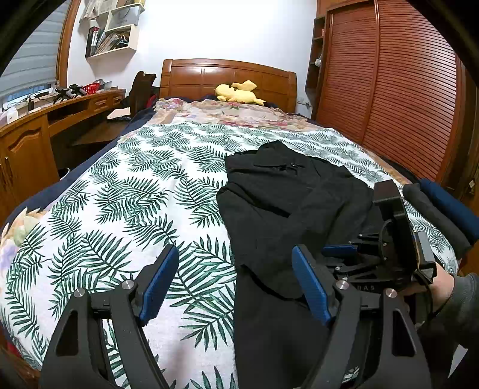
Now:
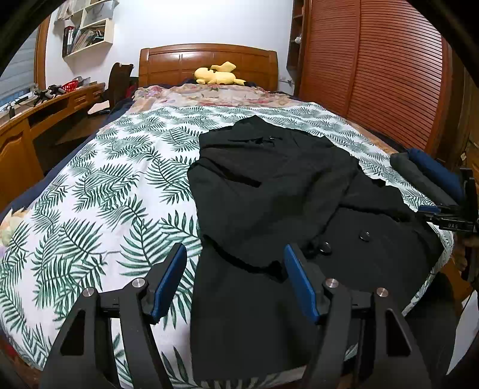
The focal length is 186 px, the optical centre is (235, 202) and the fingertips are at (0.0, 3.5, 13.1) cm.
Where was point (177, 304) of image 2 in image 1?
[217, 327]
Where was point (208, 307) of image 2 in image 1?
[247, 332]
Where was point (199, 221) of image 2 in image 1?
[232, 248]
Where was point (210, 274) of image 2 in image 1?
[248, 302]
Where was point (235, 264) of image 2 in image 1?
[270, 293]
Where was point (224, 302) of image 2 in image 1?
[263, 327]
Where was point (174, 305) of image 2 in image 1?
[215, 328]
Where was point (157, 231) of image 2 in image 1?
[190, 254]
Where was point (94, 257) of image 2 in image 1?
[123, 275]
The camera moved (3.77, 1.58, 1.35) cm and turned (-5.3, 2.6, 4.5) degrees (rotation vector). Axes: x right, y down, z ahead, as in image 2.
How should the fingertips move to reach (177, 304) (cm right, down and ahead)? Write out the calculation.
Match in image 1: (217, 327)
Lens distortion: too large to triangulate
Estimated depth ≈ 14.8 cm
Right of the camera ≈ -5.4 cm
Down from the camera ≈ 9.6 cm
Offset = (right, down, depth) - fingertips = (-5.4, 9.6, 14.8) - (0.0, 3.5, 13.1) = (-5.4, 6.1, 1.7) cm
Between the fingers? no
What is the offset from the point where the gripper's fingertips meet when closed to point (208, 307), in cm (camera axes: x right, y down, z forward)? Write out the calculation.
Match in image 1: (247, 332)
Lens distortion: too large to triangulate
Estimated depth ≈ 13.7 cm
Right of the camera ≈ -2.2 cm
Down from the camera ≈ 8.8 cm
Offset = (right, down, depth) - fingertips = (-2.2, 8.8, 13.7) - (0.0, 3.5, 13.1) = (-2.2, 5.3, 0.6) cm
Between the fingers? no
